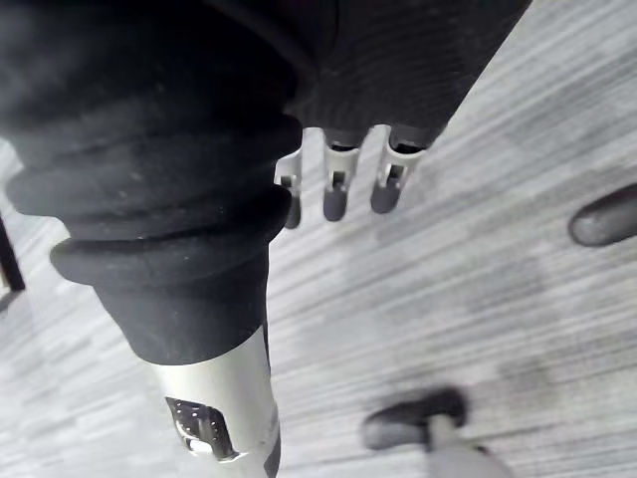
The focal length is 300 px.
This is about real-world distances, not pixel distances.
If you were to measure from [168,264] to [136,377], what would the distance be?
1.111m

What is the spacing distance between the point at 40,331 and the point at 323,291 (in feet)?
4.292

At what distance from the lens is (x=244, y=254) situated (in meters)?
0.077

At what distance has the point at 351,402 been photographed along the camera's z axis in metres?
0.632

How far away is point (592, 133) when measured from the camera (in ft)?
1.471

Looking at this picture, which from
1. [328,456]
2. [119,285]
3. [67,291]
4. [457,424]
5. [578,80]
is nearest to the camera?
[119,285]

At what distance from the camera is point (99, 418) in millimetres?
1084

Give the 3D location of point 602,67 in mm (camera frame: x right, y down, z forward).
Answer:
(433, -276, 436)

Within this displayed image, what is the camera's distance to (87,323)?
1061mm

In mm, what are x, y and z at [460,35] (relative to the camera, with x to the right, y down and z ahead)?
(52, -77, 106)

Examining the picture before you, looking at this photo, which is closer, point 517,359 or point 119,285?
point 119,285

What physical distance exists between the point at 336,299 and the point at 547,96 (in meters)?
0.495

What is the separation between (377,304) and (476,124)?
361 millimetres

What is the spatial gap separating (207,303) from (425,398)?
1.966 ft

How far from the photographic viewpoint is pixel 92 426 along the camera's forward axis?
1110mm

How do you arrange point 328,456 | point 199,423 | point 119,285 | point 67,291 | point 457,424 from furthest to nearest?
point 67,291
point 328,456
point 457,424
point 199,423
point 119,285

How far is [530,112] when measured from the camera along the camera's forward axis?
1.571 feet

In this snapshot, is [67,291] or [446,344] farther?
[67,291]

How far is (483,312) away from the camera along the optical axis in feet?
1.706

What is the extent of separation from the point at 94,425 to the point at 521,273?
56.50 inches

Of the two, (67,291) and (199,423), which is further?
(67,291)

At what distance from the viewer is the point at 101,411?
1.073 meters

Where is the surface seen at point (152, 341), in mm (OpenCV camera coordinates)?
(-46, 26, 86)
